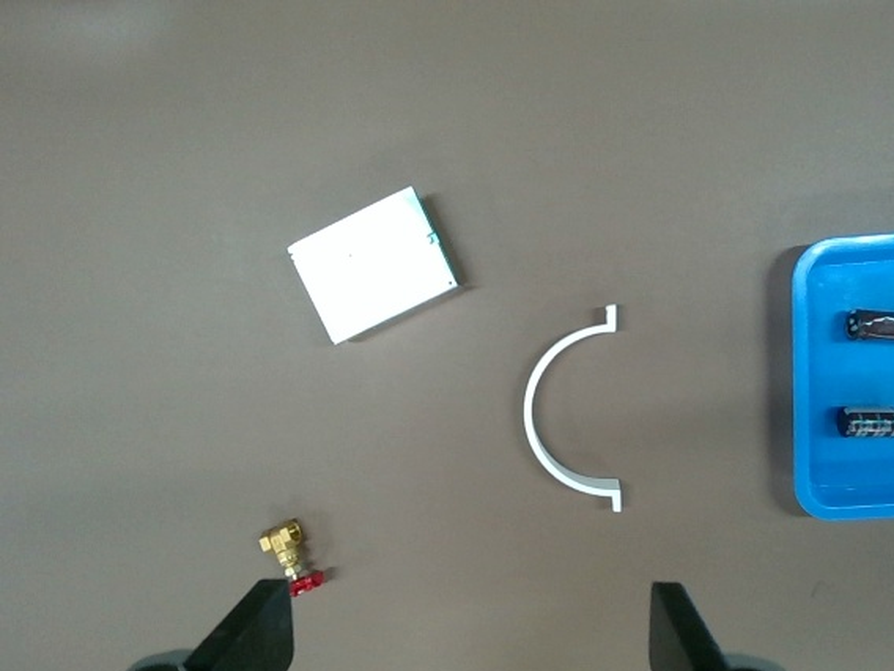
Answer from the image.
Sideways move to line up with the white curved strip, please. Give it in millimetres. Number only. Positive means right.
+99
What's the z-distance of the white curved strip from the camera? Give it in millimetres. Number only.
595
